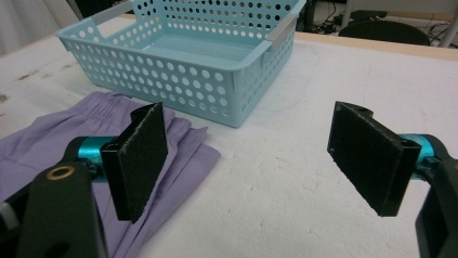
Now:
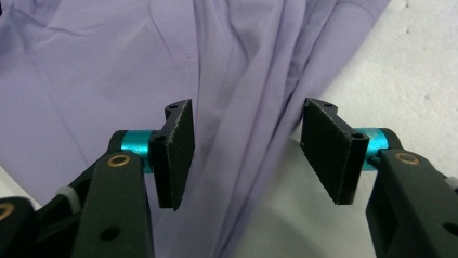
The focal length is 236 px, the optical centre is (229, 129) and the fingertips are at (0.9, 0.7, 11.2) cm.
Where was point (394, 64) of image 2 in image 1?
[218, 190]
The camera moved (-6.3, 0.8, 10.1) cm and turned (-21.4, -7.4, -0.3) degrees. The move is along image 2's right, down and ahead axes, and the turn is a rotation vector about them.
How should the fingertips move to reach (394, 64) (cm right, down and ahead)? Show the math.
In image 1: (218, 190)
Lens distortion: small
Corrected for the turn = (218, 190) rotated by (21.4, 7.4, 0.3) degrees = (249, 100)
Shift in x = 249 - 394 = -145 px
Pixels from centre = 249 - 229 = 20 px
Depth = (focal length · move right - pixels from centre · move ahead) / shift = (236 · (-6.3) - 20 · 10.1) / (-145) = (-1486.8 - 202) / (-145) = -1688.8 / (-145) = 11.6 cm
Right of the camera = (x - centre x) · depth / focal length = (394 - 229) · 11.6 / 236 = 8.1 cm
Down from the camera = (y - centre y) · depth / focal length = (64 - 129) · 11.6 / 236 = -3.2 cm
From the fingertips = (right, down, depth) - fingertips = (8.1, -3.2, 11.6) - (0.9, 0.7, 11.2) = (7.2, -3.9, 0.4) cm
Between the fingers? no
